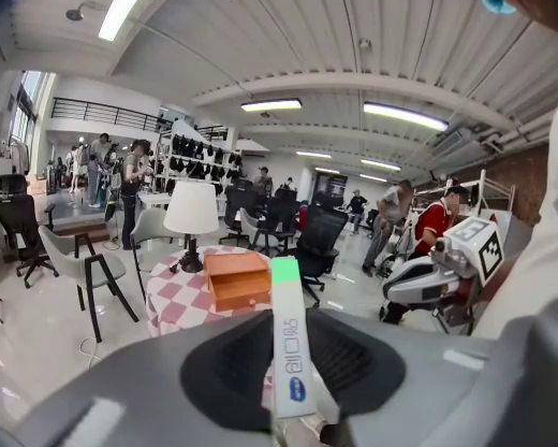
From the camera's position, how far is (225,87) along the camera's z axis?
259.3cm

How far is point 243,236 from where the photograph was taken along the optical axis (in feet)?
9.952

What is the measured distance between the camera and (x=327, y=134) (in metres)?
3.784

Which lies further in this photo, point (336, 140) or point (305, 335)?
point (336, 140)

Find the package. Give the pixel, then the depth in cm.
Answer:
(289,347), 9.5 cm

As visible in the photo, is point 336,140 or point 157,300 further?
point 336,140

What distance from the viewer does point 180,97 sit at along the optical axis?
2.715 meters

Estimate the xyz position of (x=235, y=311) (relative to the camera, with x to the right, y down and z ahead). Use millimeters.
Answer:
(-141, 280, 468)

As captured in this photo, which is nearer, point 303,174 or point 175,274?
point 175,274

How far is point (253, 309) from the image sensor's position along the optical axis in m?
0.490

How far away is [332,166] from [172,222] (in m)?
5.135

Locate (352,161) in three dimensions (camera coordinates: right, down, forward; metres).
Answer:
(2.276, -1.949, 4.612)

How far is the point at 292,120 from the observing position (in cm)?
374.8

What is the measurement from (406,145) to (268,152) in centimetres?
402.6

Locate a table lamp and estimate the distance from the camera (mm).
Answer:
(192,217), 527 mm

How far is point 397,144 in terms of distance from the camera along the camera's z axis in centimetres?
307.8

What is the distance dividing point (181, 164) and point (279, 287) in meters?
3.542

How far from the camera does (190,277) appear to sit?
57.6cm

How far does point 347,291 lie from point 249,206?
1.867 m
